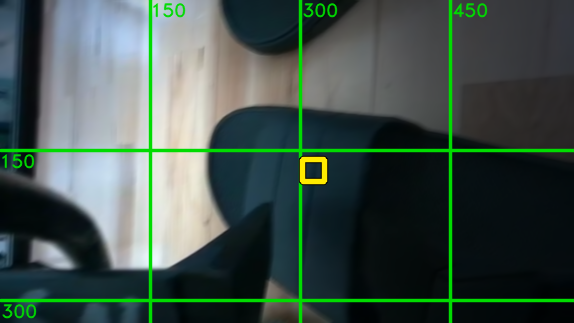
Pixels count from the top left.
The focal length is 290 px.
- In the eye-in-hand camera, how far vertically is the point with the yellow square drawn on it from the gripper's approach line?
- up by 0.5 in
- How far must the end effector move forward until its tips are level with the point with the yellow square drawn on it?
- 0.5 in
